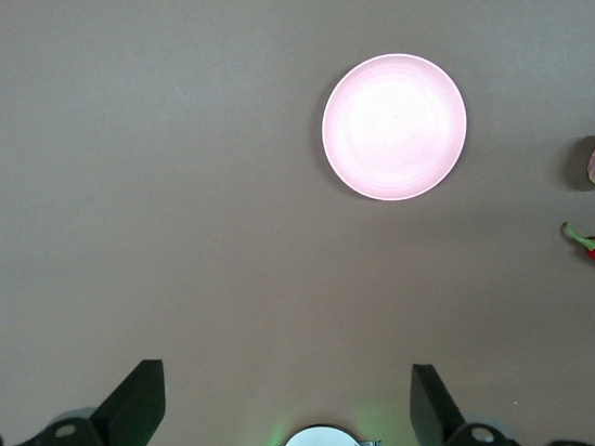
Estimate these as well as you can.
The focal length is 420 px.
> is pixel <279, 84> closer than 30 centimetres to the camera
no
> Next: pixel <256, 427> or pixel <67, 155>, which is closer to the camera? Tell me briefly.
Depth-wise, of pixel <256, 427> and pixel <67, 155>, the nearer is pixel <67, 155>.
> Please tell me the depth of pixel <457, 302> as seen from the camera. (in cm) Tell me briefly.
The camera sees pixel <457, 302> at a depth of 66.6 centimetres.
